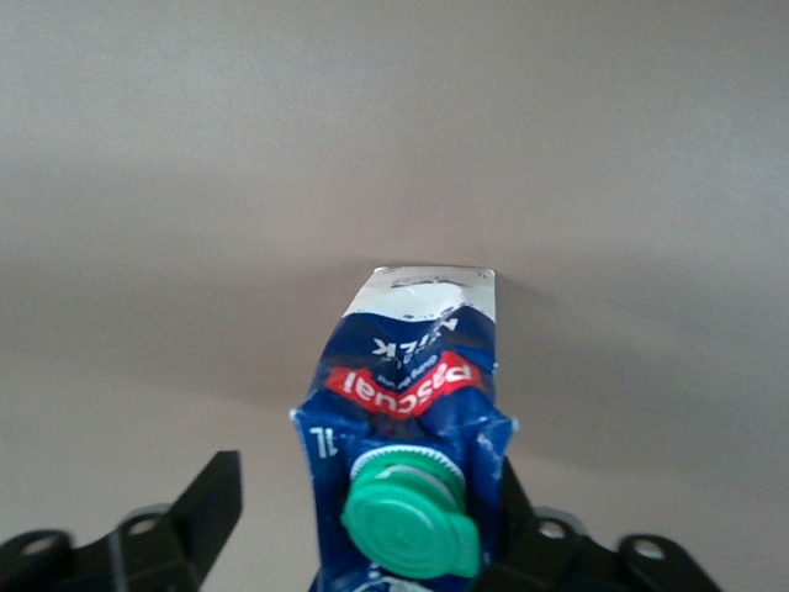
> Where does the green cap sit, left or right, with respect to the gripper? Tell me briefly.
Confirmed: right.
